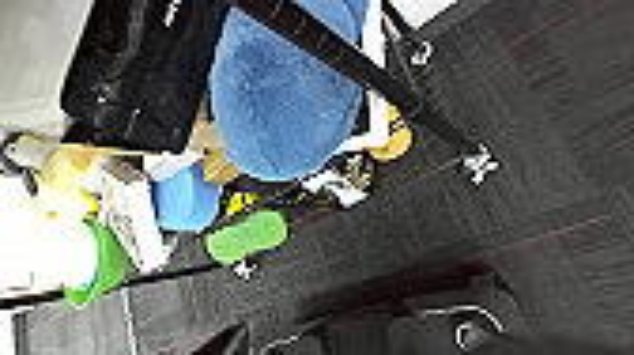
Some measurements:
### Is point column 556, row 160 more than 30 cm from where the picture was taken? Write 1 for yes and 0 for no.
1

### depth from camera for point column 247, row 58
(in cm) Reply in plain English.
That's 29.2 cm.

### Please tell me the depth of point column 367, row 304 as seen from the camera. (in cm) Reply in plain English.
Point column 367, row 304 sits about 104.5 cm away.

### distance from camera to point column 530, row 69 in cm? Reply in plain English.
It's 84.4 cm away.

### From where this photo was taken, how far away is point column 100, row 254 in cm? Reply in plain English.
Depth: 72.9 cm.

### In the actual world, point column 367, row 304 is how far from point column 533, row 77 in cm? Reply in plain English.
Roughly 79.0 cm.

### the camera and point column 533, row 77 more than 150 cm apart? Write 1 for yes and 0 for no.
0

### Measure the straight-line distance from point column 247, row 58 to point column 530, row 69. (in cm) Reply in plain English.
Close to 85.3 cm.

